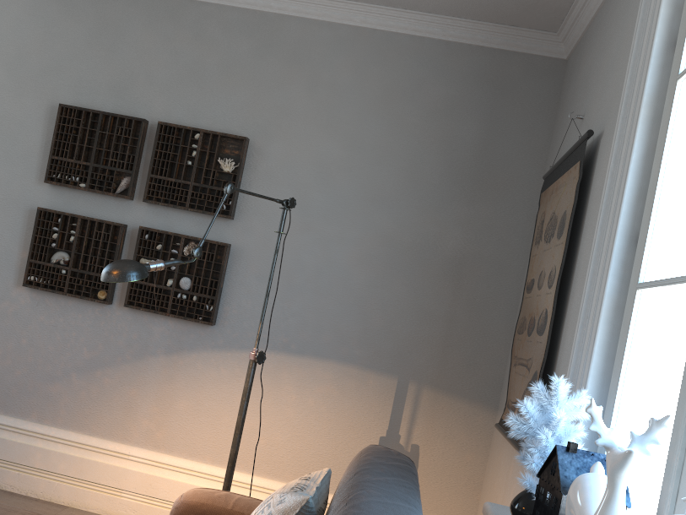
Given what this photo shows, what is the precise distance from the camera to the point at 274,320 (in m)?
3.70

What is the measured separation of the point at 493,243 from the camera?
12.0ft

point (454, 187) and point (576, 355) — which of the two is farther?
point (454, 187)

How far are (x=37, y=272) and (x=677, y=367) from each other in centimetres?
315

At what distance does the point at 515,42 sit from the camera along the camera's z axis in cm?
370

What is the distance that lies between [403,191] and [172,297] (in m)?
1.26

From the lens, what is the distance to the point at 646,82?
2.11m

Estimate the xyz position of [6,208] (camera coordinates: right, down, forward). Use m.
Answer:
(-1.76, -0.25, 3.86)

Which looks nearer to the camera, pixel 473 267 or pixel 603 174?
pixel 603 174

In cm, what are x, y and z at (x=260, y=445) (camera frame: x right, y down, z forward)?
(-41, 93, 366)

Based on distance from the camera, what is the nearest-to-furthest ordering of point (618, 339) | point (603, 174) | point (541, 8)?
point (618, 339) < point (603, 174) < point (541, 8)

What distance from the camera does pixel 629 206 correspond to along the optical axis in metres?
2.08

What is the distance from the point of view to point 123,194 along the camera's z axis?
3.81 metres

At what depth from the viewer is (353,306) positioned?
3.68m

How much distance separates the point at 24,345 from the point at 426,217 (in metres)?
2.16

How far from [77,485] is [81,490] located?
4 centimetres

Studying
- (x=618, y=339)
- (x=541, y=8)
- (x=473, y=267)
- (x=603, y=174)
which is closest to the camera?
(x=618, y=339)

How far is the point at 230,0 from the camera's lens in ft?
12.6

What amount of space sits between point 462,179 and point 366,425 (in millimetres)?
1289

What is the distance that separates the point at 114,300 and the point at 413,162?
65.5 inches

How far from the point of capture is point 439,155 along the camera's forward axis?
3.71 metres

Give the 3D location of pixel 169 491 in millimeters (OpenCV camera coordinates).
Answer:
(-856, 1154, 3626)

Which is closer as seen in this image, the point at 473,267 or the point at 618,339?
the point at 618,339
